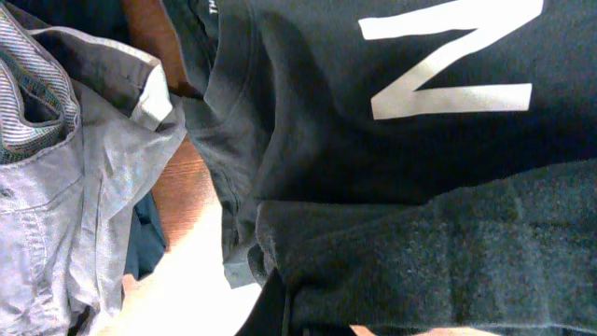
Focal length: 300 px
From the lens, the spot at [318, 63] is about 17.9 centimetres away.
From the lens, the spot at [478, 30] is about 14.9 centimetres away.
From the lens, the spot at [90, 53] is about 19.2 centimetres away.
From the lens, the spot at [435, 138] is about 17.7 centimetres away.
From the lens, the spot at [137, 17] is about 21.0 centimetres away.
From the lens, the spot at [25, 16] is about 19.1 centimetres away.
